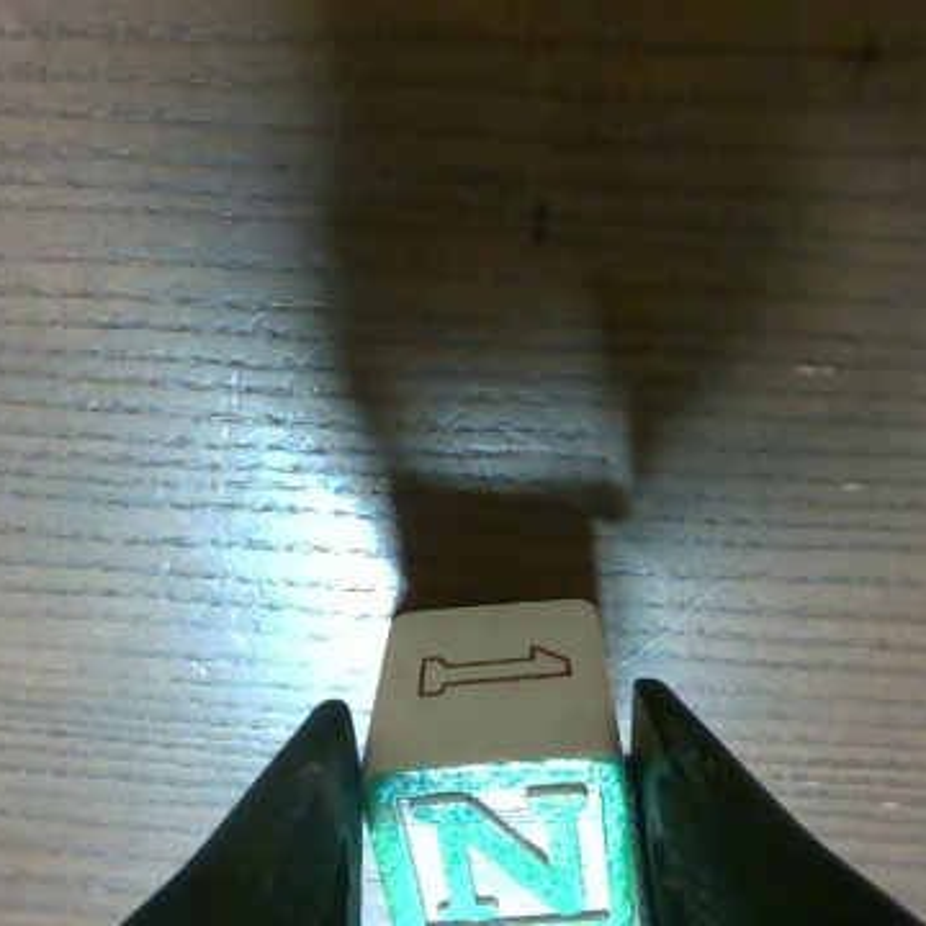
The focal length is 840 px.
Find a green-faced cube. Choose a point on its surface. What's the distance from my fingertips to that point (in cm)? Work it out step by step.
Where the fingertips would meet: at (468, 765), depth ≈ 9.5 cm
Green-faced cube: at (497, 811), depth ≈ 8.9 cm
Forward = object depth − fingertip depth = 8.9 − 9.5 = -0.6 cm
Right of the fingertips ≈ 0.3 cm
Down from the fingertips ≈ 0.3 cm
Total distance = √(forward² + right² + down²) = √((-0.6)² + 0.3² + 0.3²) = 0.7 cm
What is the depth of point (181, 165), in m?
0.096
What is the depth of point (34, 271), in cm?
10.1
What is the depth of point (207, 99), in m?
0.093
